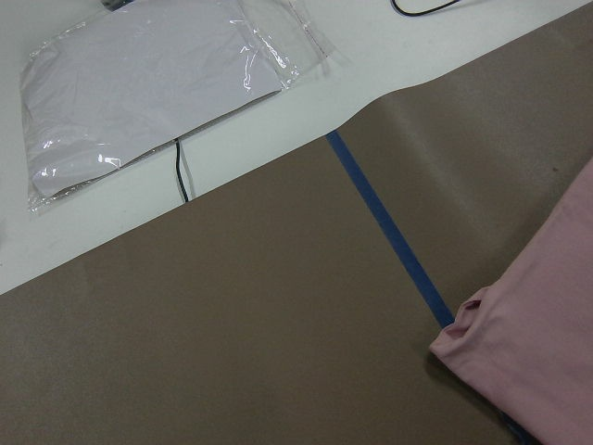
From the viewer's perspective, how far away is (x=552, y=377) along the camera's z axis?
0.824 ft

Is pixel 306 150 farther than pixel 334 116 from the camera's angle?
No

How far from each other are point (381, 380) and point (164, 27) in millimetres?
575

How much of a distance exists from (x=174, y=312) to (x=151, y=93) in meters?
0.362

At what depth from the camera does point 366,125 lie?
13.92 inches

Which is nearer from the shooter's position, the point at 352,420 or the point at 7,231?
the point at 352,420

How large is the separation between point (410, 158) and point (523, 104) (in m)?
0.097

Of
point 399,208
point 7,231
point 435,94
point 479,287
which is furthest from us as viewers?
point 7,231

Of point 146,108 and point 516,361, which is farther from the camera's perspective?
point 146,108

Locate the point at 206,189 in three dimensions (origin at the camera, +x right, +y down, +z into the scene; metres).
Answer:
(-0.104, -0.041, 0.494)

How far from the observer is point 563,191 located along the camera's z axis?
0.296 metres

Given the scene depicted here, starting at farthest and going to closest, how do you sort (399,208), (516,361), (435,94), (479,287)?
(435,94), (399,208), (479,287), (516,361)

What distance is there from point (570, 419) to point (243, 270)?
226 mm

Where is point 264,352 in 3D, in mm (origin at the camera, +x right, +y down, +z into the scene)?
(-22, 88, 298)

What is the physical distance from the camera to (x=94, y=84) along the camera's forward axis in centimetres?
60.8

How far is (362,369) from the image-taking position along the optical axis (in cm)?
27.8

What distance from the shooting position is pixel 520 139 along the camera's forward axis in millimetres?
320

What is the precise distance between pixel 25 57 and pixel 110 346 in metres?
0.584

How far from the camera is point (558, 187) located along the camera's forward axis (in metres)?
0.298

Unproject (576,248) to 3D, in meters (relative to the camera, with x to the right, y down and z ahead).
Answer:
(0.182, 0.016, 0.279)

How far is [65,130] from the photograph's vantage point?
1.914 ft

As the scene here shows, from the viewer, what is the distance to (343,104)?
0.503m

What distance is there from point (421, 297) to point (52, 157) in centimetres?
51.2
